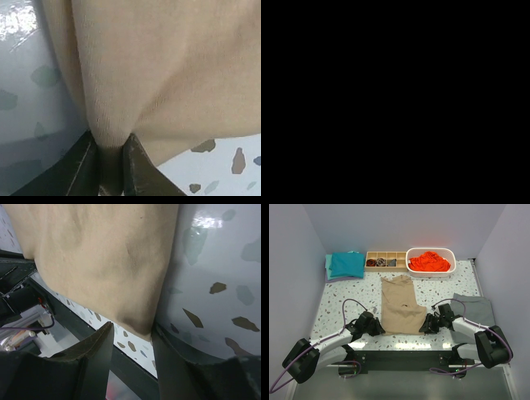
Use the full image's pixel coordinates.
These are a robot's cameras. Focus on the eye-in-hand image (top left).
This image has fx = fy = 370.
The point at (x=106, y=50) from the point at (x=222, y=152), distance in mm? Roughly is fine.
111 millimetres
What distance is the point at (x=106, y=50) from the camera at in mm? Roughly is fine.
130 millimetres
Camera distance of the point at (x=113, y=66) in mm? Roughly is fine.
134 millimetres
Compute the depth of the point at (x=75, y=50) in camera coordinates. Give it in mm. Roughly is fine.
129 millimetres
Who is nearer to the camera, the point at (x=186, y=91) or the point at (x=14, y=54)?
The point at (x=14, y=54)
